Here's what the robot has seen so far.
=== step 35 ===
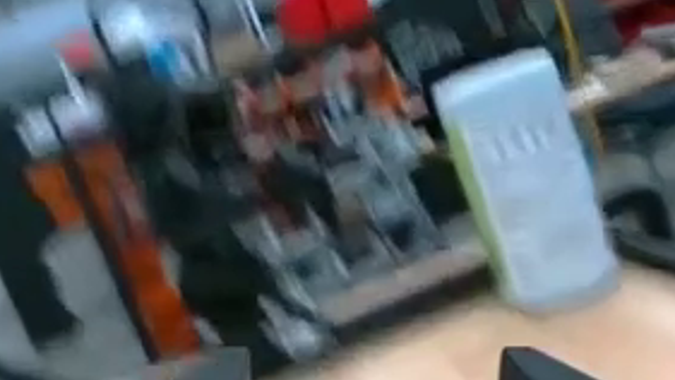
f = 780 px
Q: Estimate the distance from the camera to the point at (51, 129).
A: 8.9 feet
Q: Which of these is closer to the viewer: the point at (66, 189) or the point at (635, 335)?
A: The point at (635, 335)
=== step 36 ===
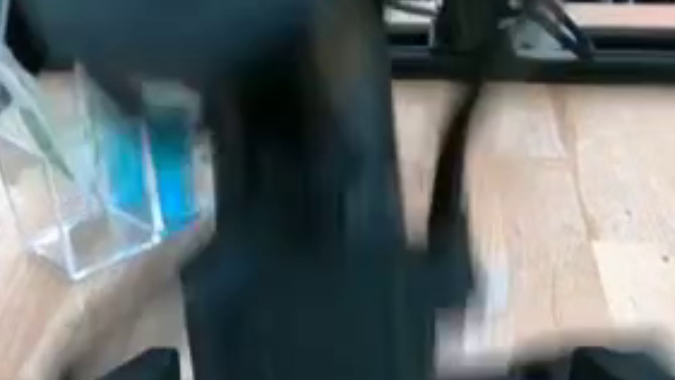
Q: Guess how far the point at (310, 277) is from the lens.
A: 0.5 feet
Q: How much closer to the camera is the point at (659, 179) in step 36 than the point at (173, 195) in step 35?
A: 0.4 feet
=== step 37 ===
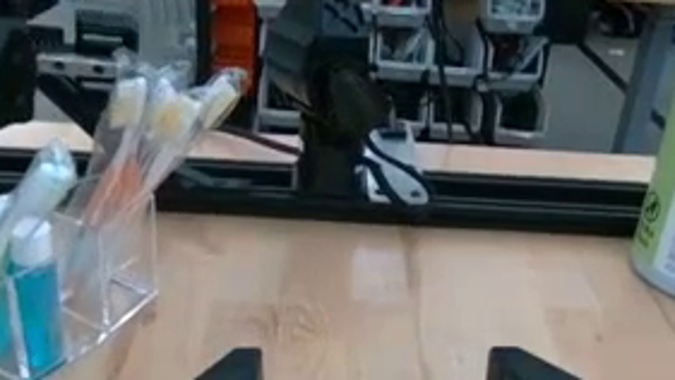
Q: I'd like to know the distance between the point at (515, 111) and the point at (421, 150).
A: 5.4 feet
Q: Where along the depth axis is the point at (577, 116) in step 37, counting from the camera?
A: 10.7 feet
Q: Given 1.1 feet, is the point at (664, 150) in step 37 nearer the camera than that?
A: No
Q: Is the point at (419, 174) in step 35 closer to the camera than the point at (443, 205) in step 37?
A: No
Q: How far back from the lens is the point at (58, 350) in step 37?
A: 1.5 feet
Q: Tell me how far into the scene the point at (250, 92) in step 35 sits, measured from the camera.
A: 7.8 feet
